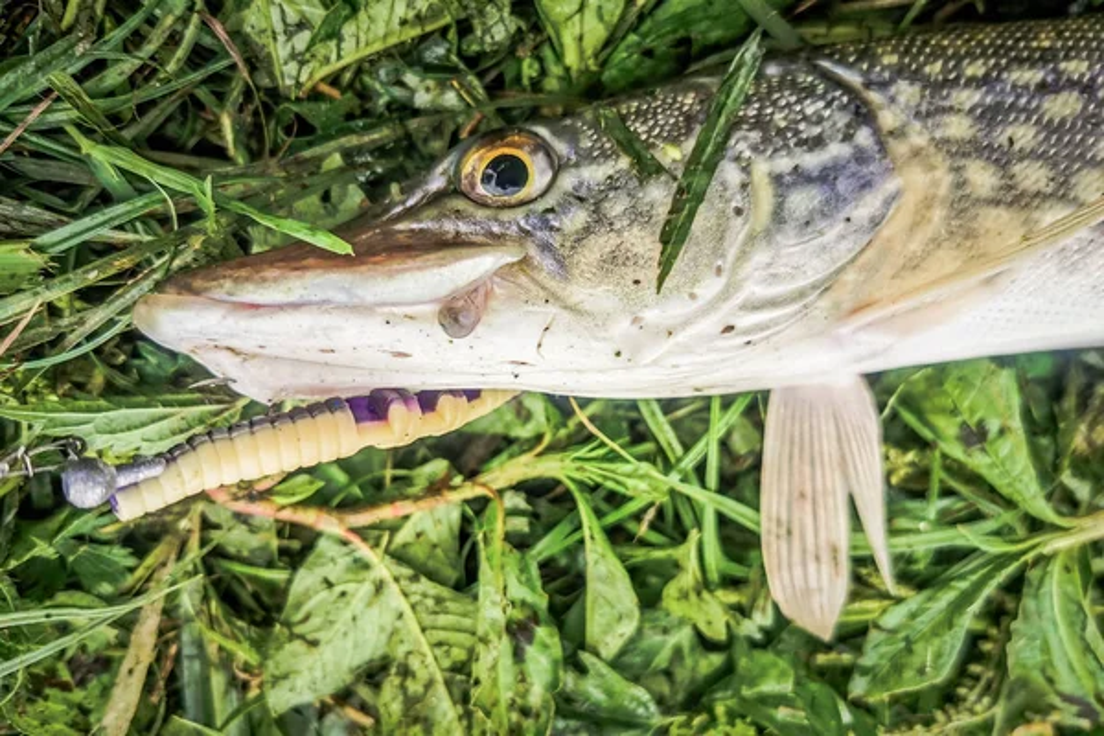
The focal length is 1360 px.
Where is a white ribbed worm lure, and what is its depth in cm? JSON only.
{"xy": [271, 448], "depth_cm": 22.9}
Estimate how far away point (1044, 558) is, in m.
0.248
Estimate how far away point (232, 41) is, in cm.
24.0
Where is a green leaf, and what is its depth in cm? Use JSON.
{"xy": [207, 194], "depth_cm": 22.0}
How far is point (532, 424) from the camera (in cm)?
25.7
